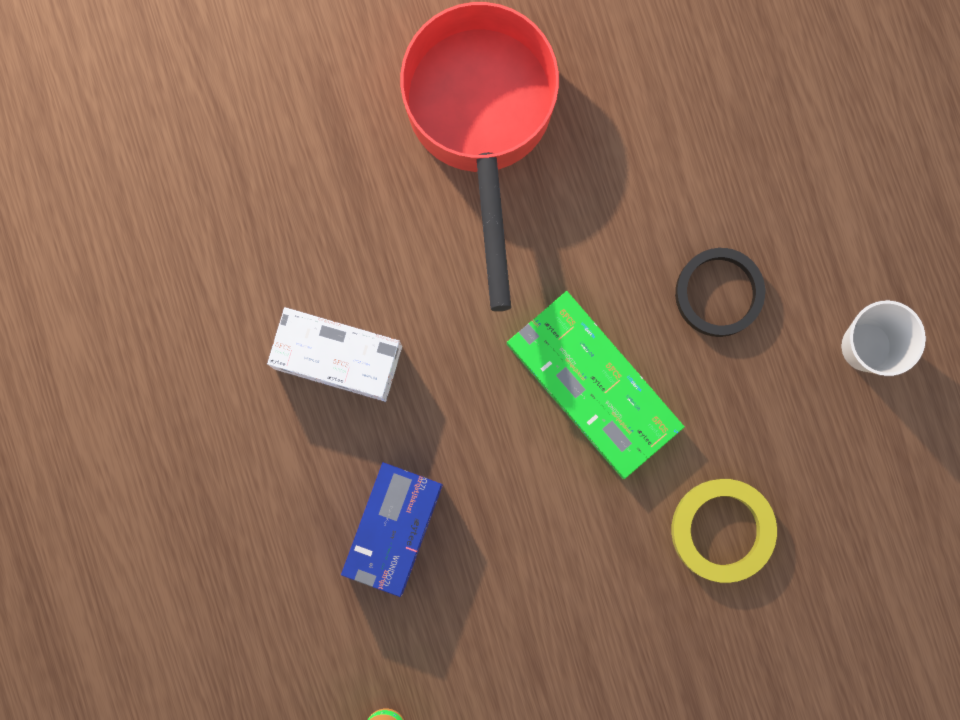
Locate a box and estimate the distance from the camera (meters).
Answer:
[595, 385], 1.944 meters

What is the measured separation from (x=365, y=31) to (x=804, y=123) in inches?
19.89

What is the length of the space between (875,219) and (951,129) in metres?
0.134

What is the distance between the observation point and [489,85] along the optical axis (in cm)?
199.9

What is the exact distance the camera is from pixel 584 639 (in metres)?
1.954

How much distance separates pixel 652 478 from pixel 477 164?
0.397m

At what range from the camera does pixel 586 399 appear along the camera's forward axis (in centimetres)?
194.3

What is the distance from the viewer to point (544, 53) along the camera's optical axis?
1948 mm

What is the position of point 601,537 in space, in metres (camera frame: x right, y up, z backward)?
(0.134, -0.196, -1.963)

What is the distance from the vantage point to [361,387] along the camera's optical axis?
190.1cm

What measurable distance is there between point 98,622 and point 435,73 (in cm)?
71.5

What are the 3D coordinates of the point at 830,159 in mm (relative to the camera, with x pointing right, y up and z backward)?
(393, 225, -1997)

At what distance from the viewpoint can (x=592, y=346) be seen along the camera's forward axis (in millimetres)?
1947

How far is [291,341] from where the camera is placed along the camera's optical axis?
6.251ft

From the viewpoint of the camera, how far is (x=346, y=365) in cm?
190.3
